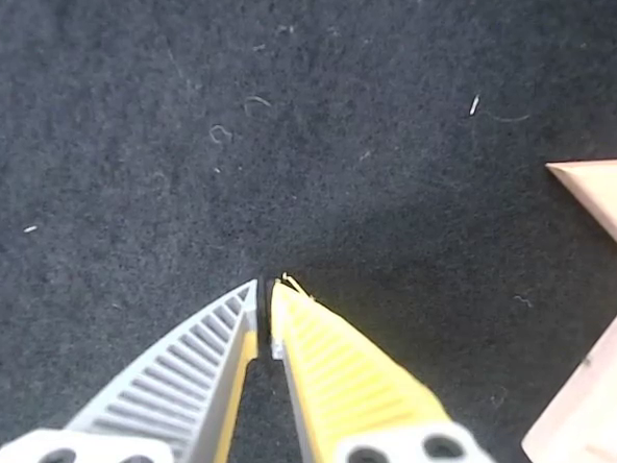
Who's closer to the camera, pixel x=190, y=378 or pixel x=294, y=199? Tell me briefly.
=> It's pixel x=190, y=378.
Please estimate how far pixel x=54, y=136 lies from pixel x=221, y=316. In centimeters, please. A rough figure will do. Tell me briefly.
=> Roughly 6 cm in a straight line.
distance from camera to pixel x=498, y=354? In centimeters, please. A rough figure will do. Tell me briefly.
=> 13 cm or so.
